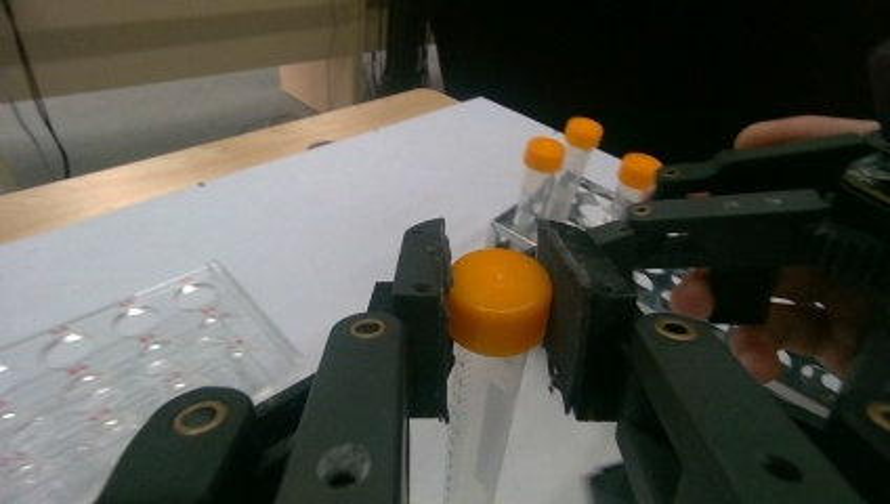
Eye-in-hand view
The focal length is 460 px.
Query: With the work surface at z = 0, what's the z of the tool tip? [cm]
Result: The tips are 15.9 cm up.
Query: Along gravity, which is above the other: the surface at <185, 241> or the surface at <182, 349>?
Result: The surface at <182, 349> is higher.
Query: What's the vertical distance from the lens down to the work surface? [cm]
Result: It's 23.0 cm up.
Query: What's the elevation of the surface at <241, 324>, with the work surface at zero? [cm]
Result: Its height is 7.1 cm.
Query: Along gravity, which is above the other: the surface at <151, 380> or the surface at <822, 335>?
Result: The surface at <822, 335> is higher.
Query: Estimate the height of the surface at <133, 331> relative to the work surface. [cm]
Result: Its height is 7.0 cm.
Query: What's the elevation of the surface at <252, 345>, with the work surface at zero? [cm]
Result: It's 7.1 cm up.
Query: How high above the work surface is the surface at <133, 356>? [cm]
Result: It's 7.0 cm up.
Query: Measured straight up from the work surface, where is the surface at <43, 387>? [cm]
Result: It's 7.0 cm up.
